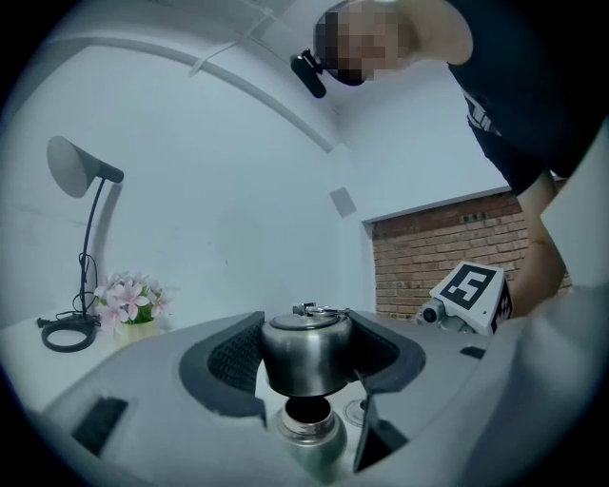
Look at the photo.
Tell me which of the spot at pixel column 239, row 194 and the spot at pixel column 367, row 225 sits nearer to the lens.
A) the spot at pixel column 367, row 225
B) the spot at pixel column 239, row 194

B)

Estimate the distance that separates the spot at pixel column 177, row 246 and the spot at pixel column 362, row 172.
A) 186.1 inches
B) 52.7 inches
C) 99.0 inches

B)

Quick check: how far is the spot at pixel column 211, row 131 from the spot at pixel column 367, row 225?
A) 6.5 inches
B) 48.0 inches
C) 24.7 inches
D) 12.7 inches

B)

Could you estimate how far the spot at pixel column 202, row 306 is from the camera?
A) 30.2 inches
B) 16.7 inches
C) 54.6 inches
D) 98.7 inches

B)

